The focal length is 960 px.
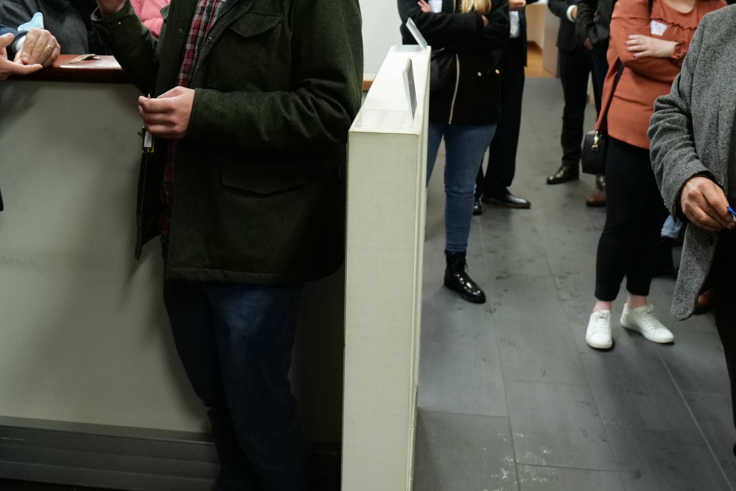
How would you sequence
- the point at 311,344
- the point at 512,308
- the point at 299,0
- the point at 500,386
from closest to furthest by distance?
the point at 299,0
the point at 311,344
the point at 500,386
the point at 512,308

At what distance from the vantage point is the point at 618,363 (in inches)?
134

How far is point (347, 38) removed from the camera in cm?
172

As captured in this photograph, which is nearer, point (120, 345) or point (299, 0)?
point (299, 0)

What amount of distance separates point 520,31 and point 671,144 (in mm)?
3076

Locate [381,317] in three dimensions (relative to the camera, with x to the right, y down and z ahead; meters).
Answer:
(0.02, 0.11, 1.55)

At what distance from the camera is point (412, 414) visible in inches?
72.0

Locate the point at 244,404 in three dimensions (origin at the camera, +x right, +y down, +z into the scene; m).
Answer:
(-0.24, 0.30, 1.88)

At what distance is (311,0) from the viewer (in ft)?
5.56

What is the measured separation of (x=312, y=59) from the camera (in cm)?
170

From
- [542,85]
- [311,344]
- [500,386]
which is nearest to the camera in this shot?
[311,344]

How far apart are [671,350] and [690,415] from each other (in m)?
0.48

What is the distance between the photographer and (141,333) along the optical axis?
233cm

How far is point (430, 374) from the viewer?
10.7 ft

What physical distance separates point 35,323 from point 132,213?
392 millimetres

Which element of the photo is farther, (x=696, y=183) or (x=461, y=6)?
(x=461, y=6)

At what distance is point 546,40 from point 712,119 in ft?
33.0

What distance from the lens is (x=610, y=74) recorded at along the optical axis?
3.38 m

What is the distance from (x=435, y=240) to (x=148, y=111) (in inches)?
124

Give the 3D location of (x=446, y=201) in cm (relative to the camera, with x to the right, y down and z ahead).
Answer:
(30, -18, 378)

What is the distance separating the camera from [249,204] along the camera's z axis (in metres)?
1.75

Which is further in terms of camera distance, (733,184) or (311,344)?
(311,344)

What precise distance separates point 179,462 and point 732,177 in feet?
4.66
